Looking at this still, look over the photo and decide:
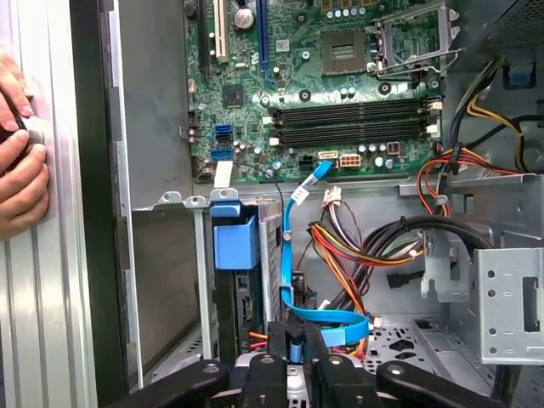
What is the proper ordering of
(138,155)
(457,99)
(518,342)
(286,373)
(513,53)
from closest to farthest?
(286,373)
(518,342)
(138,155)
(513,53)
(457,99)

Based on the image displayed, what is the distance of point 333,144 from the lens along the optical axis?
32.5 cm

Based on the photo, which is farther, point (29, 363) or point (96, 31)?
point (29, 363)

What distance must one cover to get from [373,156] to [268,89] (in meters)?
0.12

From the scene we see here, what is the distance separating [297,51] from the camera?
32.8 centimetres

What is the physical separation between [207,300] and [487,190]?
20.2cm

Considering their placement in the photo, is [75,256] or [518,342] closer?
[518,342]

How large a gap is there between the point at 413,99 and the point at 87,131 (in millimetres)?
270

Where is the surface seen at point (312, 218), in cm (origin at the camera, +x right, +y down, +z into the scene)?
(4.1, 1.1, 34.1)

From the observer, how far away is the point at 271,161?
335 mm

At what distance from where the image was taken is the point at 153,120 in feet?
0.92

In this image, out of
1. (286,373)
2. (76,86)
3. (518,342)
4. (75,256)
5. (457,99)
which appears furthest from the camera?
(75,256)

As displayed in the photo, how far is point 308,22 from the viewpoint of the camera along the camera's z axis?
1.069ft

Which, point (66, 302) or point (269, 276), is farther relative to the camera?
point (66, 302)

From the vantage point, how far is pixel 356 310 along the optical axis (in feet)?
0.89

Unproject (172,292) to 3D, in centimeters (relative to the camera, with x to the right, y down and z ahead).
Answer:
(-8.7, 7.4, 29.6)

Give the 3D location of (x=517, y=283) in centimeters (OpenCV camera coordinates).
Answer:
(12.6, 3.9, 17.1)

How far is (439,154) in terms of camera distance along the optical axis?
0.30 meters

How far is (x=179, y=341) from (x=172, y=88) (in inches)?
9.12

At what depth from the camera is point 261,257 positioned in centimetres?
20.9

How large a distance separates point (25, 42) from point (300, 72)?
0.33 metres

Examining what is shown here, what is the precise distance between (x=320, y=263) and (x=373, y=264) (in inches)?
3.35

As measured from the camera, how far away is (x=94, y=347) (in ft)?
0.65
